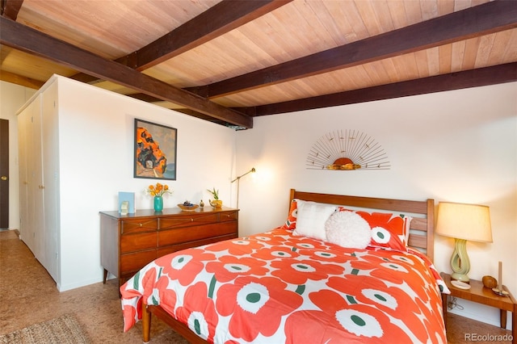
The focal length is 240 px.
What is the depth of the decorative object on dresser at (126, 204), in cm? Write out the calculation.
Opposite edges: (126, 191), (126, 214)
Real span ≈ 26.8 cm
Apparent span = 214 − 191 = 23 px
Depth = focal length × real span ÷ apparent span = 240 × 26.8 ÷ 23 = 279.7 cm
